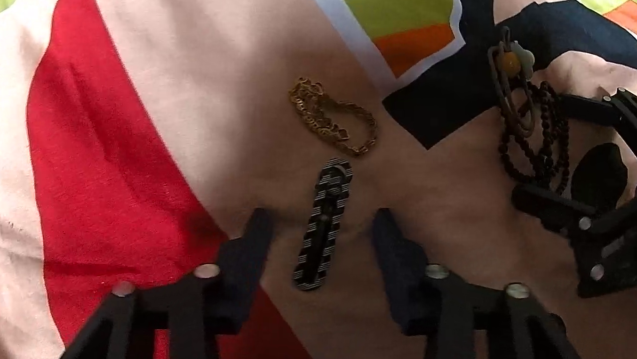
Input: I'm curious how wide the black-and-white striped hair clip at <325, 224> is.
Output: Best guess: 0.5 inches.
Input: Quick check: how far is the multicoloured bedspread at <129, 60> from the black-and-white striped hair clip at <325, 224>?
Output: They're about 4.6 inches apart.
